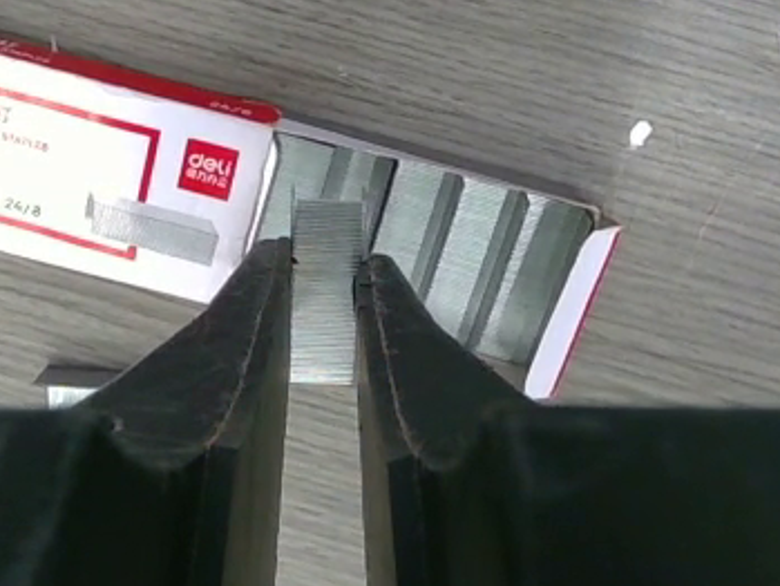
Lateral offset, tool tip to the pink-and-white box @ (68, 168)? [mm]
left by 48 mm
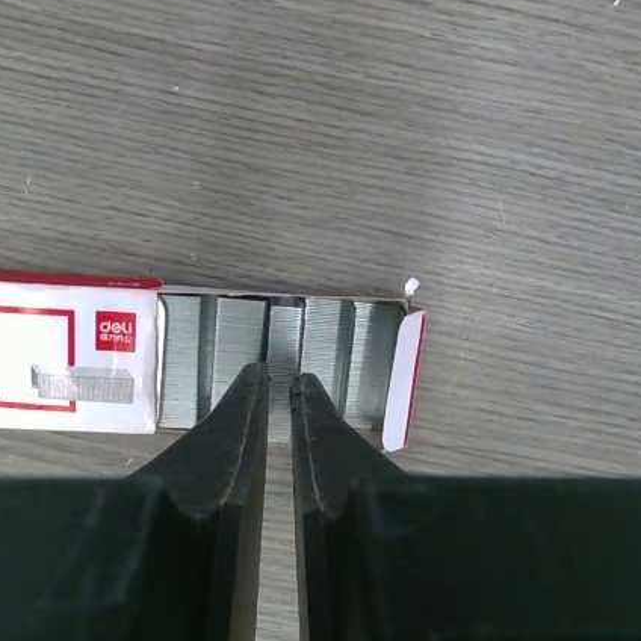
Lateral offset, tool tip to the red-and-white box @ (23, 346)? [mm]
left by 64 mm
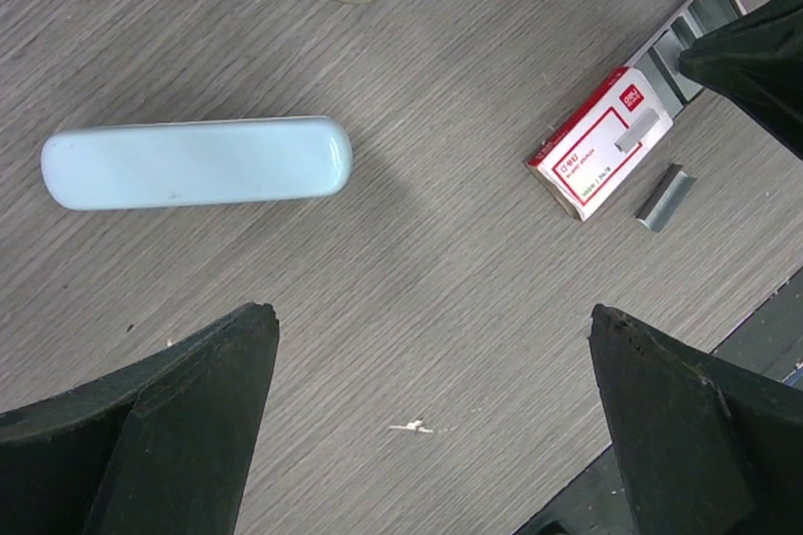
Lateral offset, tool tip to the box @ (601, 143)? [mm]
right by 81 mm
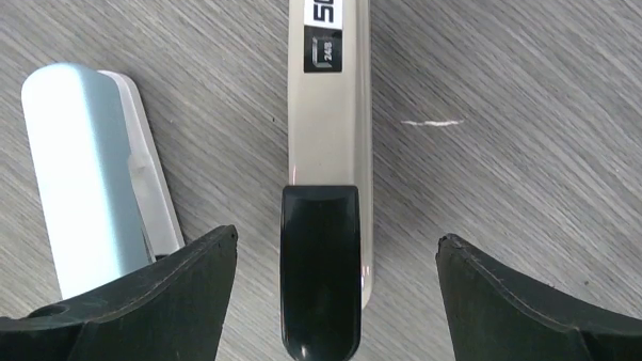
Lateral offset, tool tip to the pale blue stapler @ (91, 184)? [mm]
left by 89 mm
